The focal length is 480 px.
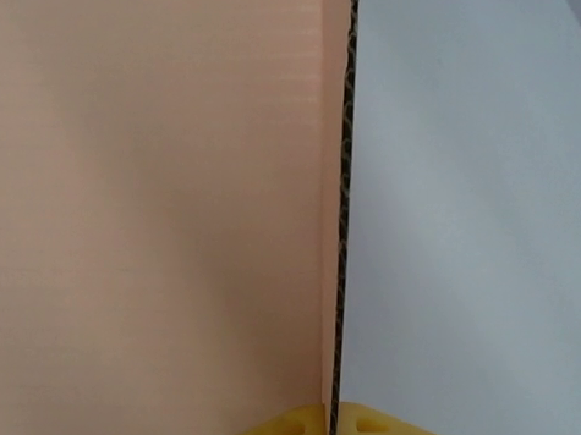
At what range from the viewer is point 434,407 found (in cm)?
21.0

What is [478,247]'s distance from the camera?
0.257m

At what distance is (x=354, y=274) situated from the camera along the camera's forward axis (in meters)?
0.208

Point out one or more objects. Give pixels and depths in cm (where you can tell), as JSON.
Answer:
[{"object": "paper box", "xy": [125, 199]}, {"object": "table", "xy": [515, 262], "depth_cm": 27.0}]

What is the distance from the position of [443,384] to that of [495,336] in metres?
0.048

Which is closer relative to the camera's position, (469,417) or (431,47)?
(469,417)

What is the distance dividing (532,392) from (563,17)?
31.9cm

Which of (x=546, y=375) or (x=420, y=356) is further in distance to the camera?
(x=546, y=375)

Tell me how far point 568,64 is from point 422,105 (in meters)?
0.194

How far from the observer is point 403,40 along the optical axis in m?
0.275

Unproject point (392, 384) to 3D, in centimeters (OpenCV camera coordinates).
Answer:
(4.4, 7.3, 20.2)

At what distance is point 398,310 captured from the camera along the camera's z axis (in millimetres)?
215

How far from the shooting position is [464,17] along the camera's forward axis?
12.43 inches

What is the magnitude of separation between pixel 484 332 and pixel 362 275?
0.272ft

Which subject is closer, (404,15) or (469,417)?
(469,417)

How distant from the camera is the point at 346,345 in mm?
195

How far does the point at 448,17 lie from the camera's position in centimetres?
30.6

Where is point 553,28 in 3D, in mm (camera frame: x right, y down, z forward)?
(213, -153, 380)
